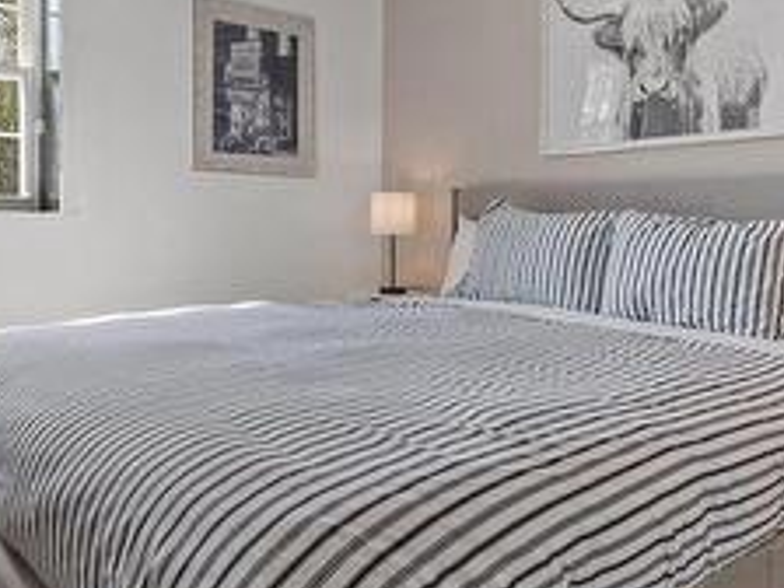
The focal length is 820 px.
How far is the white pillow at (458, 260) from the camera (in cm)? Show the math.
Opposite edges: (469, 218), (450, 294)
Real size: about 34.7 cm
Size in pixels = sqrt((469 - 450)^2 + (294 - 218)^2) = 78 px
Depth = focal length * real size / size in pixels = 820 * 34.7 / 78 = 364.8 cm
